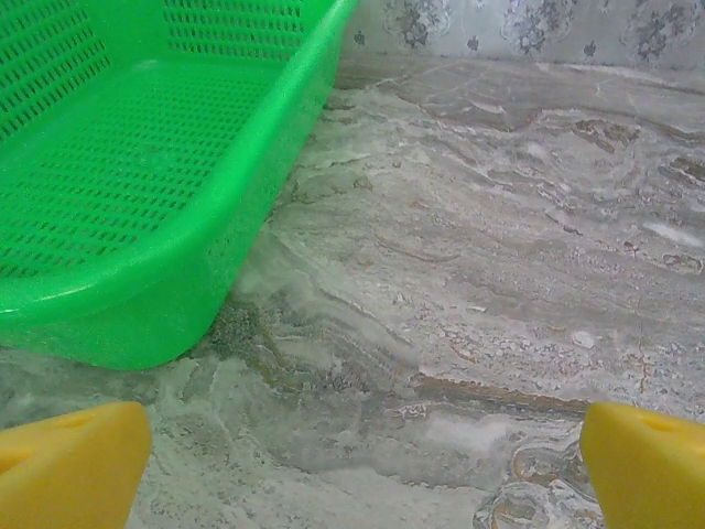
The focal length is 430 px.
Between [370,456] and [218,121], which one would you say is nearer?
[370,456]

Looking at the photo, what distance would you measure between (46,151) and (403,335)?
281mm

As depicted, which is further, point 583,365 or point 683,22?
point 683,22

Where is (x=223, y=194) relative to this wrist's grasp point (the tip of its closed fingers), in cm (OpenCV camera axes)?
(-4.4, -5.7, 4.2)

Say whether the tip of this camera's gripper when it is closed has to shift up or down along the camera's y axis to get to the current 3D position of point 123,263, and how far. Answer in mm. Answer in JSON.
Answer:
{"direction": "up", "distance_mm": 35}

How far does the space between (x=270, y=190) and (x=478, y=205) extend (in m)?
0.14

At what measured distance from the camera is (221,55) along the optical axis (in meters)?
0.39

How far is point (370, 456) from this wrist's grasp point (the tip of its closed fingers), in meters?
0.10

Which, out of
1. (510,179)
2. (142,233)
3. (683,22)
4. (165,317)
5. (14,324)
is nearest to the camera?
(14,324)

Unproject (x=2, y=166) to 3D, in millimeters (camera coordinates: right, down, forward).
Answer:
(-237, -65, 285)

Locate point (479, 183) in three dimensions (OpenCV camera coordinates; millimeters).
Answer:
(85, -57, 302)

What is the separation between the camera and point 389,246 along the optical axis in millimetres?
259

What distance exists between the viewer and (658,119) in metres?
0.36

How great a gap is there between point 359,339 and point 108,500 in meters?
0.14

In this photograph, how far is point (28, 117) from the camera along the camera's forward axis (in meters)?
0.31

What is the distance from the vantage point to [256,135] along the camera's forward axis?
0.517ft

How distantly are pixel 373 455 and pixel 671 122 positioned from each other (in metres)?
0.37

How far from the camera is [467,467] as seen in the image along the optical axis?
0.17m

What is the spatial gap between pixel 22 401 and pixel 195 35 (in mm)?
332

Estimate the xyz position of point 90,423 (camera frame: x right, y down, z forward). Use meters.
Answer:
(-0.049, 0.029, 0.078)

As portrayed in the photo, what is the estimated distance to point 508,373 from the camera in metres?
0.20

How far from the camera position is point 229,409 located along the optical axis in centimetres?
19.1

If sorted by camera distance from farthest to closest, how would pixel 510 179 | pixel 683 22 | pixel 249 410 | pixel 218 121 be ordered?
pixel 683 22 > pixel 218 121 > pixel 510 179 > pixel 249 410

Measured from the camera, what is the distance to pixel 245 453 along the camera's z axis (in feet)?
0.58

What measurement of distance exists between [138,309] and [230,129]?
220 millimetres

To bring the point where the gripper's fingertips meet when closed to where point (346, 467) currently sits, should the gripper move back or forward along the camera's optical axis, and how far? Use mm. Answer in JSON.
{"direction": "forward", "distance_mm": 82}
